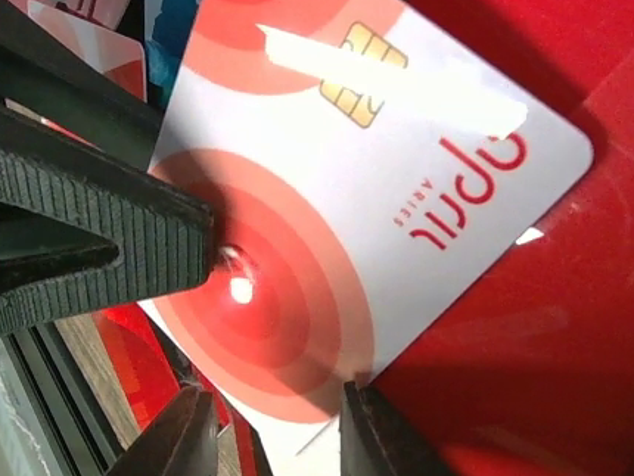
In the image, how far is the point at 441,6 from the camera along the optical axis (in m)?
0.072

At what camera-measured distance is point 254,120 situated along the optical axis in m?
0.086

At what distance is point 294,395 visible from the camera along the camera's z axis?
105 millimetres

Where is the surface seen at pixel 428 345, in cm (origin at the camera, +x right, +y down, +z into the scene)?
(1.6, 1.5, 8.4)

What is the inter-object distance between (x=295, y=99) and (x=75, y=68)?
5.0cm

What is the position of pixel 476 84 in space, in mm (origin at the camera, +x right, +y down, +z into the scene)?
(18, -17, 66)

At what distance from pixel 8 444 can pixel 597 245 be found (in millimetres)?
339

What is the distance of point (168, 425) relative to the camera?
7.7cm

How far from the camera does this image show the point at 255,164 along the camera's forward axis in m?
0.090

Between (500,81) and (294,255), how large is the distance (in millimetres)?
42

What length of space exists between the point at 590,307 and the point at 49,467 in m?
0.259

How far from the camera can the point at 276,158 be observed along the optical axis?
8.7 centimetres

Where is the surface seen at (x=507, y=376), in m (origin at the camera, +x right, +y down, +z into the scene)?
(0.024, 0.018, 0.077)

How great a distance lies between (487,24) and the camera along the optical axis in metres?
0.069

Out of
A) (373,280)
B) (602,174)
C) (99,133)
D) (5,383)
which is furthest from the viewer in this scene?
(5,383)

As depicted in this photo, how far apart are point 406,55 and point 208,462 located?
72mm

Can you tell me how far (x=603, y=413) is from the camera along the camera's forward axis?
0.228 feet

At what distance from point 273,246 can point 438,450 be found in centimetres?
4.0

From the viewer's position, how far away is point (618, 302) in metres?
0.066

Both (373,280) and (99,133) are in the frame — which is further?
(99,133)

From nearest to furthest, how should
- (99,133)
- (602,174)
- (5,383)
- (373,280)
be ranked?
(602,174), (373,280), (99,133), (5,383)

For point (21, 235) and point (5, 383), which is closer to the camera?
point (21, 235)

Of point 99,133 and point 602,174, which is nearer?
point 602,174
